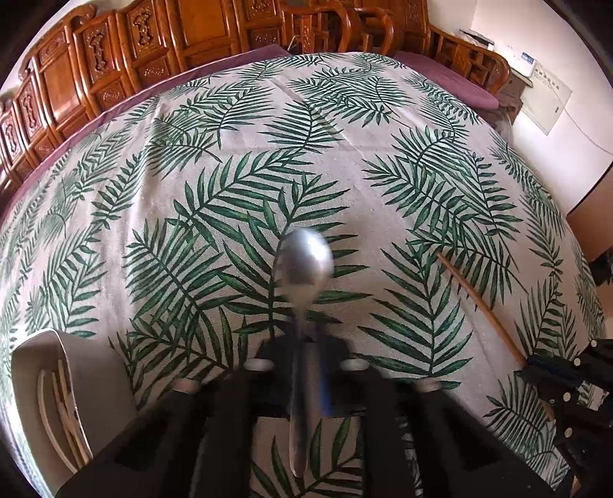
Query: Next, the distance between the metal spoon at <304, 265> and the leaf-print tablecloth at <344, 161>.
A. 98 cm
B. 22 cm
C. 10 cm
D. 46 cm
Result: C
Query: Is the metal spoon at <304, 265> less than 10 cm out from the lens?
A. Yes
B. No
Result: B
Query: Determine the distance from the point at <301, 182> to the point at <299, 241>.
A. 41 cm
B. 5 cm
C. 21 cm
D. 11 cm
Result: B
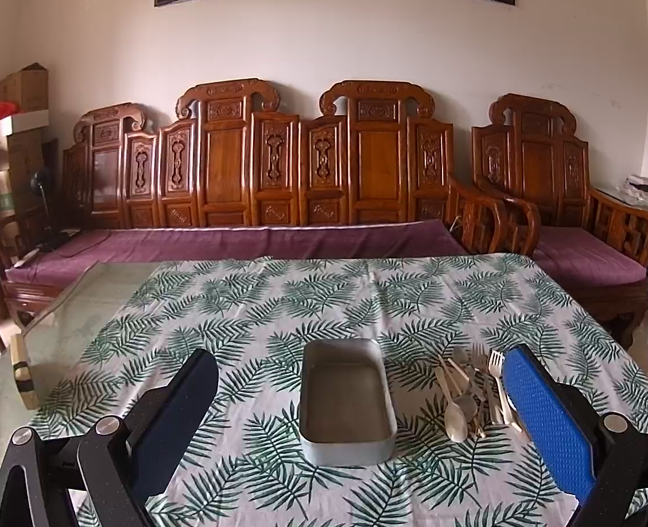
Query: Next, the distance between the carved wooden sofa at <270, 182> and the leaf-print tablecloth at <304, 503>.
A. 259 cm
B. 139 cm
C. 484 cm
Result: B
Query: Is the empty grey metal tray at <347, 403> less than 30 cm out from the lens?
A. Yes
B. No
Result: B
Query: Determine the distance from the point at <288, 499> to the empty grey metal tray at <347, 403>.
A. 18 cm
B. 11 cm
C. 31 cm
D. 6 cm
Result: A
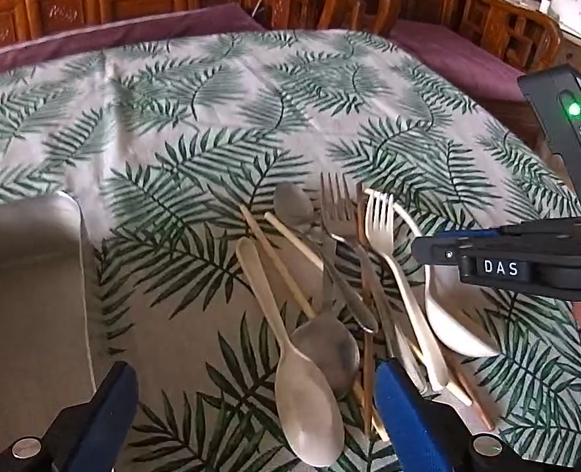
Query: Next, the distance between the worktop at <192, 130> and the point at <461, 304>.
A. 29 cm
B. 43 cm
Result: A
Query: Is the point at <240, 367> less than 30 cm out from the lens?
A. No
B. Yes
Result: B
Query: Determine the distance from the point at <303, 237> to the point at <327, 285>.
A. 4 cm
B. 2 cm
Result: A
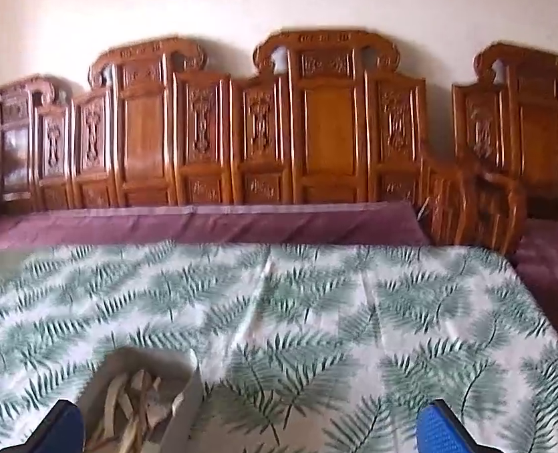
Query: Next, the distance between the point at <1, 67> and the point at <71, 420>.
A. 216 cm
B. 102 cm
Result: A
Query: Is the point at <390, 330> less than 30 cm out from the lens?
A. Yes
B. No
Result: B
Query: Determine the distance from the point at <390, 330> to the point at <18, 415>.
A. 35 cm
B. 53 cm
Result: B
